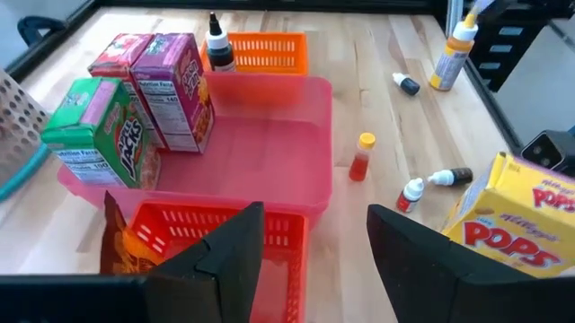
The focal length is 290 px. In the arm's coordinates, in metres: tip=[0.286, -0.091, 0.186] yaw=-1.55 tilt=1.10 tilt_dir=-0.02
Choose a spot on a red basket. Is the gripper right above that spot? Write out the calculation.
Red basket: pixel (192, 220)
Going straight down, the gripper lands: below the picture
Error right in the picture ≈ -0.091 m
Error up in the picture ≈ 0.085 m
Picture right, in the arm's axes = (cos(yaw), sin(yaw)) = (cos(-1.55), sin(-1.55)) = (0.021, -1.000)
Picture up, in the arm's axes = (-sin(yaw), cos(yaw)) = (1.000, 0.021)
Move = error right · picture right + error up · picture up = -0.091 · (0.021, -1.000) + 0.085 · (1.000, 0.021) = (0.083, 0.093) m
New position = tip + move = (0.286, -0.091) + (0.083, 0.093) = (0.369, 0.002) m
Length of the move = √(0.083² + 0.093²) = 0.125 m
Lined up (within 0.02 m)? 0.125 ≥ 0.02, so no
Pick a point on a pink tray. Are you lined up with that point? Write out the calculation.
Pink tray: pixel (305, 193)
Going straight down, the gripper lands: below the picture
Error right in the picture ≈ 0.019 m
Error up in the picture ≈ 0.142 m
Picture right, in the arm's axes = (cos(yaw), sin(yaw)) = (cos(-1.55), sin(-1.55)) = (0.021, -1.000)
Picture up, in the arm's axes = (-sin(yaw), cos(yaw)) = (1.000, 0.021)
Move = error right · picture right + error up · picture up = 0.019 · (0.021, -1.000) + 0.142 · (1.000, 0.021) = (0.142, -0.016) m
New position = tip + move = (0.286, -0.091) + (0.142, -0.016) = (0.428, -0.107) m
Length of the move = √(0.142² + (-0.016)²) = 0.143 m
Lined up (within 0.02 m)? 0.143 ≥ 0.02, so no
